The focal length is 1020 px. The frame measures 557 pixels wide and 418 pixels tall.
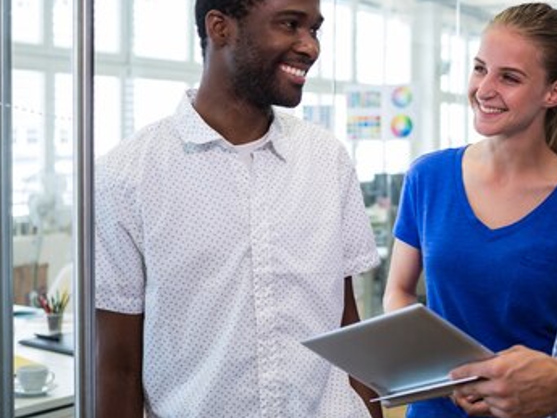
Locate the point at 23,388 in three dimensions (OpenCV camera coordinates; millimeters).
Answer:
(-463, 326, 1906)

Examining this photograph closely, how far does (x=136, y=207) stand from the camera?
1.57 metres

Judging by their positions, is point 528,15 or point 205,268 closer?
point 205,268

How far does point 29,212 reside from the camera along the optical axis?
259 cm

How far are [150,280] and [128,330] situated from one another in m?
0.09

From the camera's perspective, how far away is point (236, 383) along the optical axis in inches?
61.8

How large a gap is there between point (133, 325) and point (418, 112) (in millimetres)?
4077

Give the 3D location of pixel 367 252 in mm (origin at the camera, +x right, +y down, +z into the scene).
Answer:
(157, 77, 1797)

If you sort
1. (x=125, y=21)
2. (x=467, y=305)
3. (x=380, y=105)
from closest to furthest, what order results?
(x=467, y=305) → (x=125, y=21) → (x=380, y=105)

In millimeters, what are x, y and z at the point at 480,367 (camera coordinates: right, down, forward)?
(274, 215, 1375)

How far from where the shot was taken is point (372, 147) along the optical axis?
5.22 m

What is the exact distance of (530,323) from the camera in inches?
73.0

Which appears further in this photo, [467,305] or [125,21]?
[125,21]

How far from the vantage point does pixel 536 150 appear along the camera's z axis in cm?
201

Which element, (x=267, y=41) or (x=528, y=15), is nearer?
(x=267, y=41)

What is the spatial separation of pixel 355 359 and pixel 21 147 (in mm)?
684

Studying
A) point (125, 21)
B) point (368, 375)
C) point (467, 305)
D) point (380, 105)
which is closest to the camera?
point (368, 375)

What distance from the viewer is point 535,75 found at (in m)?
1.99

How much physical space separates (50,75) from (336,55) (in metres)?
2.96

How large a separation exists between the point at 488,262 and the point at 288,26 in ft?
1.92

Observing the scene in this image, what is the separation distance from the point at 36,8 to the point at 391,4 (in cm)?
352

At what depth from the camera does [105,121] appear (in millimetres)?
4126

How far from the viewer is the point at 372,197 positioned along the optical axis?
5.31m
